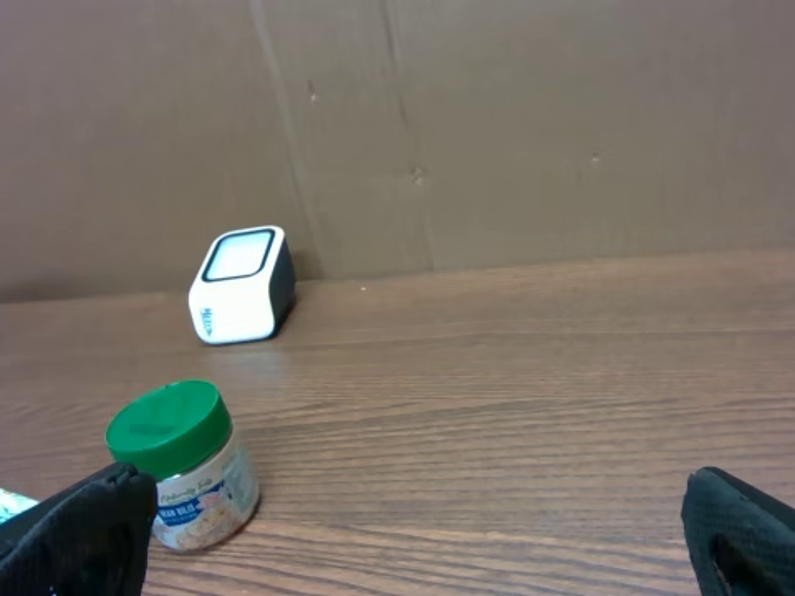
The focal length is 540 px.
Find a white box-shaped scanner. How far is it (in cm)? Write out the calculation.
Position in the image: (240, 298)
Endpoints: (190, 290), (296, 279)
Size in pixels = √((296 - 190)² + (290 - 279)²) = 107 px
Real size ≈ 11.6 cm
Distance = focal length · real size / size in pixels = 540 · 11.6 / 107 = 58.5 cm
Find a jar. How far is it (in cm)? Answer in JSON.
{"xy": [171, 436], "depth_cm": 29.6}
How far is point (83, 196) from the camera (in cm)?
73.5
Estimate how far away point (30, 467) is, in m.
0.434
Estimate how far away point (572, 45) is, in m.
0.519
